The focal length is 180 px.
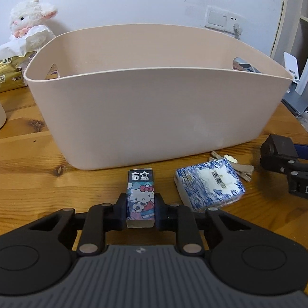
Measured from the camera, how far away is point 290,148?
0.563 ft

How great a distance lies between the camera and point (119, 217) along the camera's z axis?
0.100 m

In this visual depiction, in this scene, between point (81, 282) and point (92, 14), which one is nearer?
point (81, 282)

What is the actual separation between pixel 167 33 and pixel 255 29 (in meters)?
0.590

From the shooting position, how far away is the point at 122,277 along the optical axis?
45 millimetres

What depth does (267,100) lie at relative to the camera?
0.159m

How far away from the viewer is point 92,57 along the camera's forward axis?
0.250m

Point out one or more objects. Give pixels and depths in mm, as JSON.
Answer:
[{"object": "small cartoon-cat box", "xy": [141, 194], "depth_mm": 142}, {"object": "blue-and-white tissue packet", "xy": [209, 183], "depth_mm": 165}, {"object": "round wooden table", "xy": [10, 180], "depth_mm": 167}, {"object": "plush lamb", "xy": [31, 26], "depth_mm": 295}, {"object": "large beige bin", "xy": [159, 114], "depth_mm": 135}, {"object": "dark brown cube", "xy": [279, 148], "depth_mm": 170}]

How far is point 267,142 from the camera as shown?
18.7 cm

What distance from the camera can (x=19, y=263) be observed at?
39 millimetres

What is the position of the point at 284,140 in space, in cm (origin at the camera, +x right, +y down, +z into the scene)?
(16.8, -1.8, 18.0)

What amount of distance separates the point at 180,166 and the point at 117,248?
0.501 feet

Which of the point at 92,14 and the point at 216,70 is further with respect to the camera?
the point at 92,14

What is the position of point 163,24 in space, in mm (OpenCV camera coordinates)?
(21, -220, 242)

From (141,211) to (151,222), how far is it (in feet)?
0.038

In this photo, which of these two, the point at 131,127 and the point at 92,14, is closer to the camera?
the point at 131,127

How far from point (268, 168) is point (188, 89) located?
0.479 feet

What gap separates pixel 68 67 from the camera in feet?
0.757
